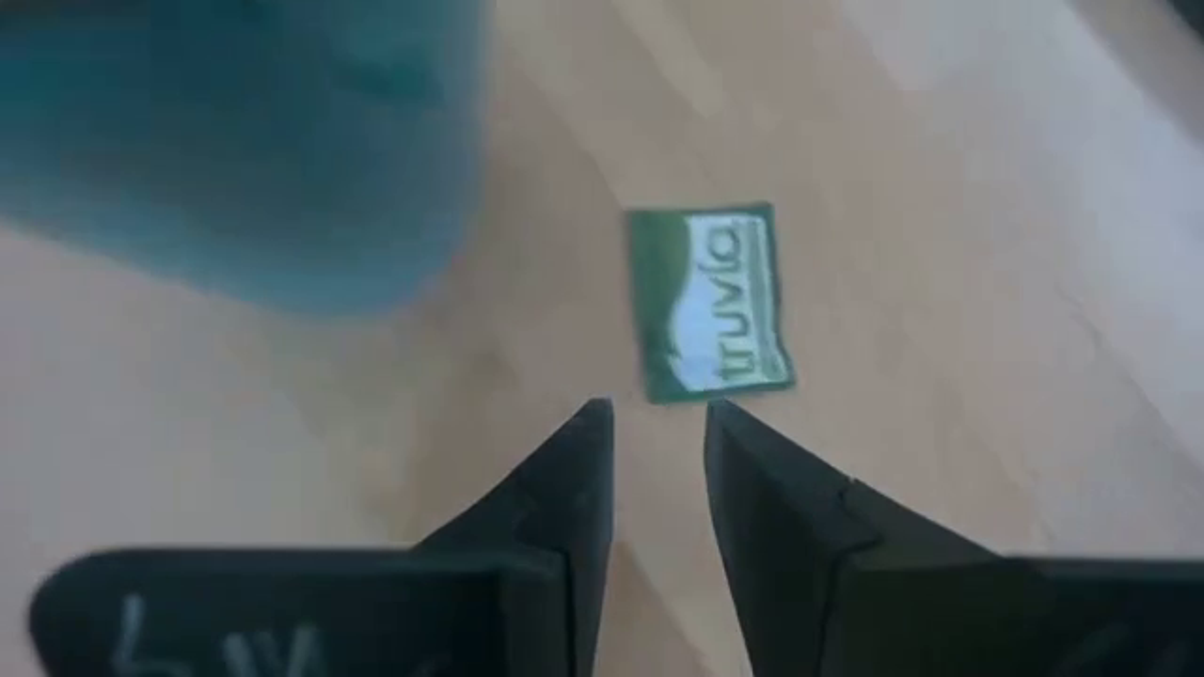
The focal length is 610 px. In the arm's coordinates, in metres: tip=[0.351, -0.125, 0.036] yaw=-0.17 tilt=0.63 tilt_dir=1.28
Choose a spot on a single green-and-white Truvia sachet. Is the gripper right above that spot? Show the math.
Single green-and-white Truvia sachet: at (712, 307)
Where the gripper would land: (628, 459)
Error right in the picture ~ 0.022 m
Error up in the picture ~ 0.039 m
Picture right, in the arm's axes = (cos(yaw), sin(yaw)) = (cos(-0.17), sin(-0.17)) = (0.986, -0.169)
Picture up, in the arm's axes = (-sin(yaw), cos(yaw)) = (0.169, 0.986)
Move = error right * picture right + error up * picture up = 0.022 * (0.986, -0.169) + 0.039 * (0.169, 0.986) = (0.028, 0.035) m
Target = tip + move = (0.351, -0.125) + (0.028, 0.035) = (0.379, -0.090) m
Length of the move = sqrt(0.028**2 + 0.035**2) = 0.045 m
Lined up (within 0.02 m)? 0.045 >= 0.02, so no
